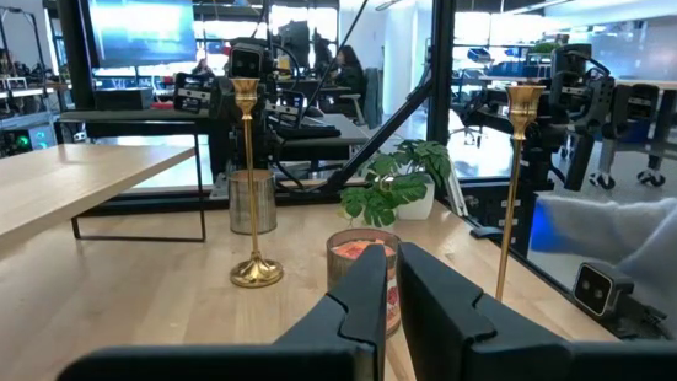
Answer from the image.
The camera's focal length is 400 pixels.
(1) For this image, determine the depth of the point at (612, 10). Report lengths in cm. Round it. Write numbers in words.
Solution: three hundred ninety-three centimetres
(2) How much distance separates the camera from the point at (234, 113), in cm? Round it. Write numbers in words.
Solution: fifty-four centimetres
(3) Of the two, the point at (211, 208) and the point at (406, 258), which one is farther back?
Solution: the point at (211, 208)
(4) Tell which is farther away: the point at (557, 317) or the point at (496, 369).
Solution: the point at (557, 317)
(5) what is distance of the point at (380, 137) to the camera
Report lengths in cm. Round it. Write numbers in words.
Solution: seventy-nine centimetres
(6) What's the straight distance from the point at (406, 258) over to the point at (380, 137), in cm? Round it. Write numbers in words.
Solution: seventy-one centimetres
